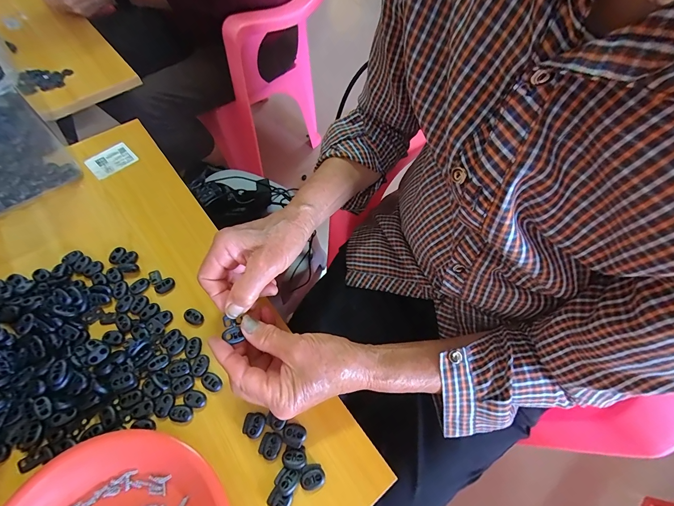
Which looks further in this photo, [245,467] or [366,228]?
[366,228]

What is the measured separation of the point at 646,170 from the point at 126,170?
0.548 meters

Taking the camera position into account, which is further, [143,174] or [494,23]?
[143,174]

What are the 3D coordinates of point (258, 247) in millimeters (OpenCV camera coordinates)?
(-73, -5, 285)

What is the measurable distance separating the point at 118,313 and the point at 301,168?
85.7 cm

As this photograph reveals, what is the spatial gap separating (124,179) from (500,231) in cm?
47.9

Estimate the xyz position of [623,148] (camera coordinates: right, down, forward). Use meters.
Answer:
(0.151, -0.055, 0.164)

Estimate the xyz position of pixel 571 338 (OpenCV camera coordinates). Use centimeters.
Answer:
(20.4, 7.4, 26.9)

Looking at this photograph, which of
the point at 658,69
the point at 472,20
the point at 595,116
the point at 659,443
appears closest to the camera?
the point at 658,69

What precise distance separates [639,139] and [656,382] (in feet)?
0.631

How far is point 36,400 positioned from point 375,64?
479mm

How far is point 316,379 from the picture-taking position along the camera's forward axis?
0.853ft

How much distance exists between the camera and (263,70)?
0.789 metres

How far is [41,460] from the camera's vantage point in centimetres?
27.6

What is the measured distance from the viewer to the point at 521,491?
0.690 metres

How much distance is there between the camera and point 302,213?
313 mm

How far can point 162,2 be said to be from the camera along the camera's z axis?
0.659m

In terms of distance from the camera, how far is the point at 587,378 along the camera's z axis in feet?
0.869

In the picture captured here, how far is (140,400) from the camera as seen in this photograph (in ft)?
0.990

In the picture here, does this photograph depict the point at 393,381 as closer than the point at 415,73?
No

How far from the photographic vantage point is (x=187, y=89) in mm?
674

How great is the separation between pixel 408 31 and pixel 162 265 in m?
0.348

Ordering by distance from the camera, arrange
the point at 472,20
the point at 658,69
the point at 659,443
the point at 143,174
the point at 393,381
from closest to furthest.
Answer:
the point at 658,69, the point at 472,20, the point at 393,381, the point at 659,443, the point at 143,174
